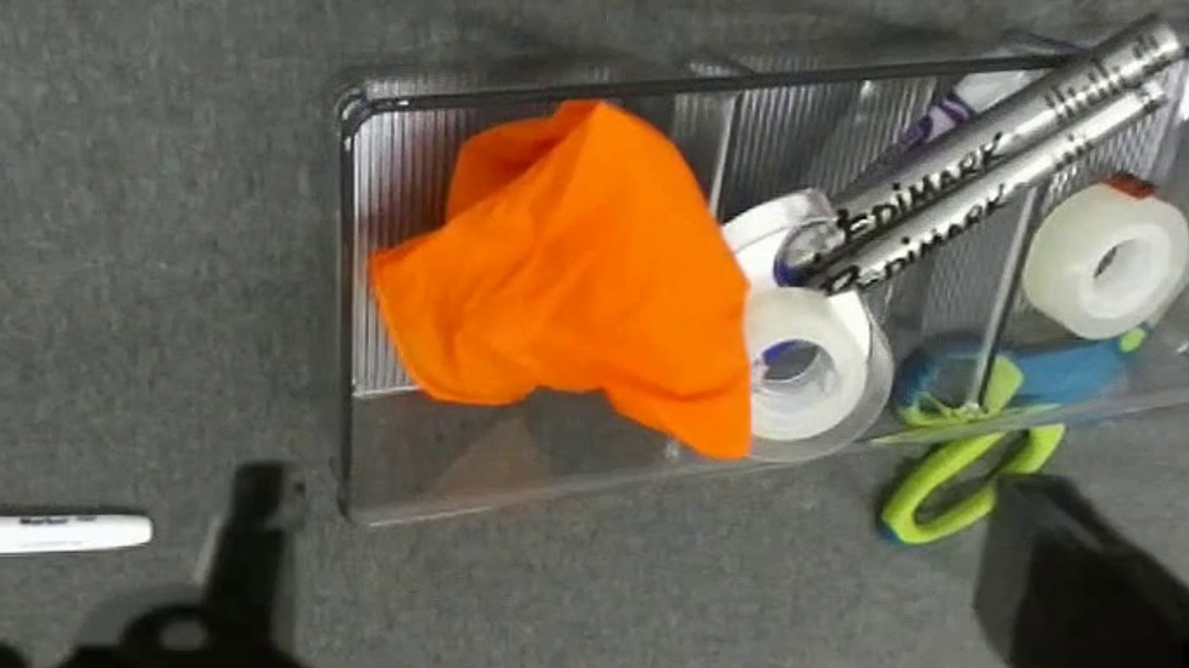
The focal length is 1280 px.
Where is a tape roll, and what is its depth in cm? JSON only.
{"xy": [1108, 247], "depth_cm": 44.6}
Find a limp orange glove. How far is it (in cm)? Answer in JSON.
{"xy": [567, 291], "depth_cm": 34.6}
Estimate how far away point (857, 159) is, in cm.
42.5
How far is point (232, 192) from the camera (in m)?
0.375
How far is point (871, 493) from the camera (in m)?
0.511
